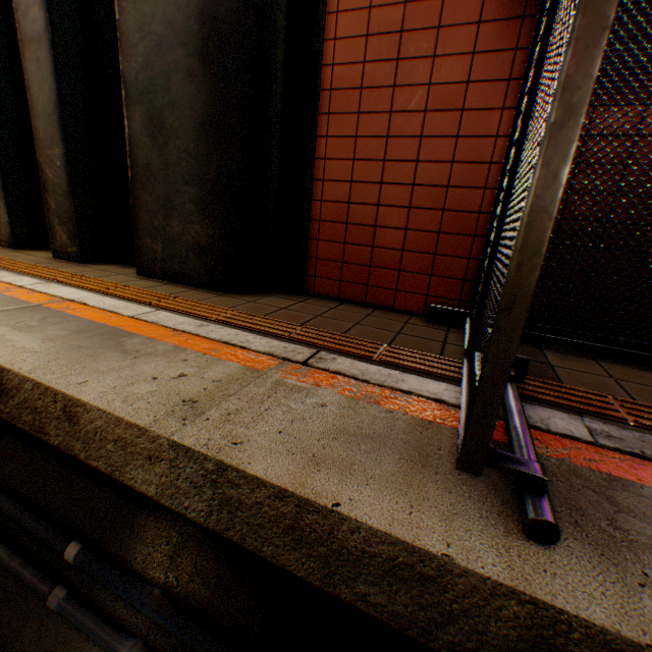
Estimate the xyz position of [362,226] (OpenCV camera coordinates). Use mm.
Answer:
(347, -953, 3129)

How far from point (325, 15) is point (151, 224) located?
8.23 feet

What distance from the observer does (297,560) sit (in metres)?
1.06

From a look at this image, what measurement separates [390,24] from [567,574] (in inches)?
140

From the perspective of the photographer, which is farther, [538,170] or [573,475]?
[573,475]

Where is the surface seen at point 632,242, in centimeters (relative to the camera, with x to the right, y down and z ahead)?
(224, -61, 238)

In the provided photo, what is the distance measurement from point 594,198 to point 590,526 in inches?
85.1

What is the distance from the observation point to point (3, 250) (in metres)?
4.42

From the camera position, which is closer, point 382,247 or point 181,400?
point 181,400

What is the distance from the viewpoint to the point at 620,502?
107cm

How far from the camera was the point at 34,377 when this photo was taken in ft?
4.81

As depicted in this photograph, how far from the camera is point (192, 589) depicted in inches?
50.1

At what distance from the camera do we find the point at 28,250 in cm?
461

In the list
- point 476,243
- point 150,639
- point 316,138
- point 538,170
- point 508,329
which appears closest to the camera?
point 538,170

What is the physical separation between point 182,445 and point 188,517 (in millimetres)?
320

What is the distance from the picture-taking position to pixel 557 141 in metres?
0.71

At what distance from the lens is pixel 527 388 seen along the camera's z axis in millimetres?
1770

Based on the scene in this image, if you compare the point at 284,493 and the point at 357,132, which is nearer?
the point at 284,493

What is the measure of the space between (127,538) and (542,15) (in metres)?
3.85

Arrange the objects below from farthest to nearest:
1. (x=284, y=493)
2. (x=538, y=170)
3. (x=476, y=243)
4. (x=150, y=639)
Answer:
(x=476, y=243) > (x=150, y=639) > (x=284, y=493) > (x=538, y=170)

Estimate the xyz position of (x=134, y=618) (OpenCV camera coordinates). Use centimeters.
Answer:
(-77, 118, 132)

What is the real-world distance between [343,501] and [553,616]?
1.79 ft

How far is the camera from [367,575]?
0.96m
